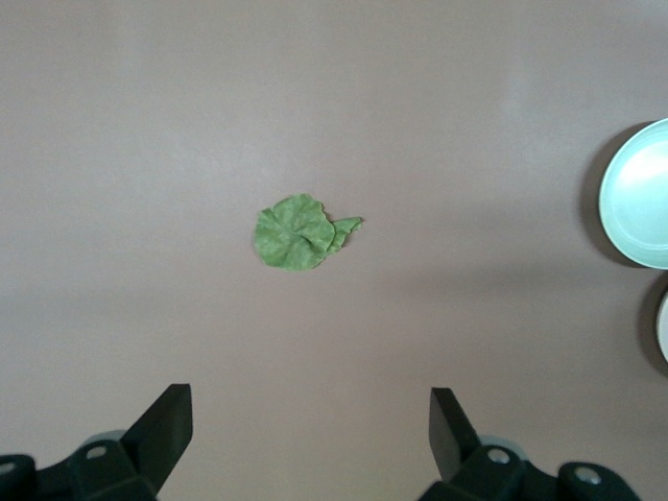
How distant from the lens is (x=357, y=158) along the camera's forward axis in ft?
1.816

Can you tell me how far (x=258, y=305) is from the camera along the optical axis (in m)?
0.592

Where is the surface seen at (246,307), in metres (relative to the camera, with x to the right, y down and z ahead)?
(-0.132, 0.077, 0.593)

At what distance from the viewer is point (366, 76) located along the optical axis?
536mm

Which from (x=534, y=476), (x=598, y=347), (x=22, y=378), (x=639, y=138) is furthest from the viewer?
(x=22, y=378)

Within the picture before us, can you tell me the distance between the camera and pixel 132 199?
575mm

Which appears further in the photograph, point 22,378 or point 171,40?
point 22,378

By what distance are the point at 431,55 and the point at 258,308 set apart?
421 mm

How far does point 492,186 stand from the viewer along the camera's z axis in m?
0.551

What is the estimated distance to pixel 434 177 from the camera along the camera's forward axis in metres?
0.553

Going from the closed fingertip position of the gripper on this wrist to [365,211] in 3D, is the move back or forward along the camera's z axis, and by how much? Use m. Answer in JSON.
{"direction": "forward", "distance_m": 0.400}

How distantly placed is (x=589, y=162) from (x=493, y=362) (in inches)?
12.12

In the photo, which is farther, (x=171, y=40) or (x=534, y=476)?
(x=171, y=40)

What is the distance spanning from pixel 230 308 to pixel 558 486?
54.0cm

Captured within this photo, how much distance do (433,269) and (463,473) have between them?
48.6cm

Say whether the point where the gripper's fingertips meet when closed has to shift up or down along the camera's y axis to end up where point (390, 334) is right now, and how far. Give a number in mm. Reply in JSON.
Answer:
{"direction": "down", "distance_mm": 54}

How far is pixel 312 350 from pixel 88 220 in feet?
1.237

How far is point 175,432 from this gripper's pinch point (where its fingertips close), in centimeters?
5.2

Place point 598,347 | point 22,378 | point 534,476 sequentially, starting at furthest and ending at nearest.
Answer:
point 22,378
point 598,347
point 534,476

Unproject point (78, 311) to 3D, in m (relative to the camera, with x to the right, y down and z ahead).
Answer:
(-0.390, 0.085, 0.605)

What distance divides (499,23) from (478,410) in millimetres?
540

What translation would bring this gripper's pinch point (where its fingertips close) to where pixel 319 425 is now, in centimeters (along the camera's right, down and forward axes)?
(-1.6, 19.8, 45.2)

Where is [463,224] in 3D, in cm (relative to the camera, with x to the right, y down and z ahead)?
(17.6, -4.2, 56.1)

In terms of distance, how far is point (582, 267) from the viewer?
56.3cm

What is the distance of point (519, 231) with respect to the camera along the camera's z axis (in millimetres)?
559

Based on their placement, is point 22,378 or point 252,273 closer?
point 252,273

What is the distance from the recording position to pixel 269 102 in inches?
21.53
